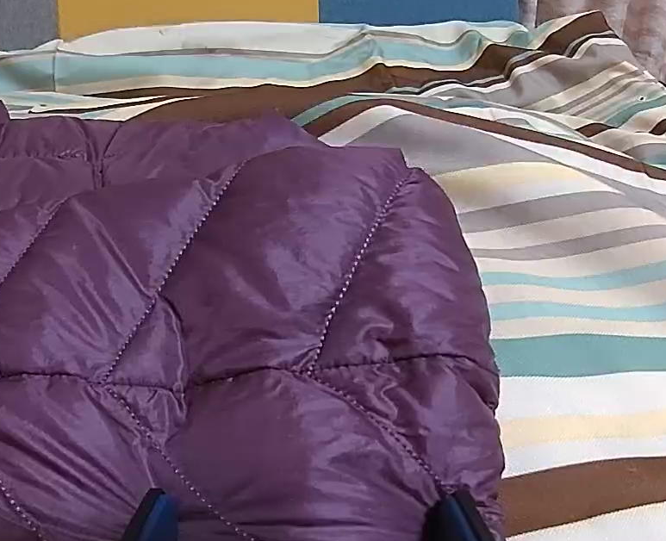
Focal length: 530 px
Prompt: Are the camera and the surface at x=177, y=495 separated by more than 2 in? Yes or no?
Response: Yes

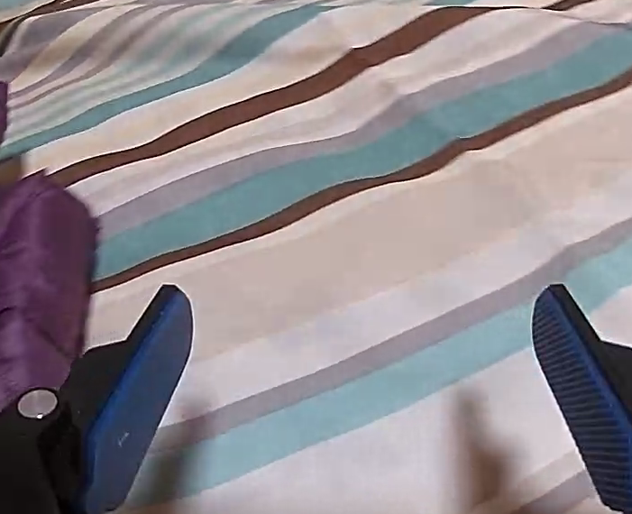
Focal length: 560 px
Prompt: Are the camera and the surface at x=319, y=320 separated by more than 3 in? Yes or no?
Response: Yes

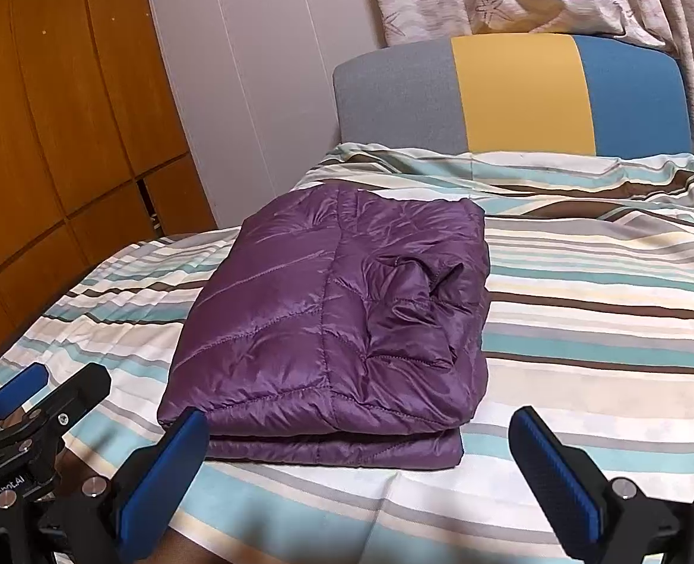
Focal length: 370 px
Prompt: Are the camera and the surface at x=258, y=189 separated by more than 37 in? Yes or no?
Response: Yes

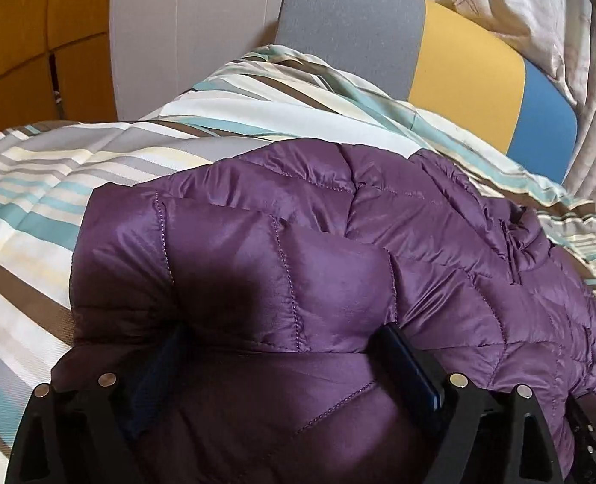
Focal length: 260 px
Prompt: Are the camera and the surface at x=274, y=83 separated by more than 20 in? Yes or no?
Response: No

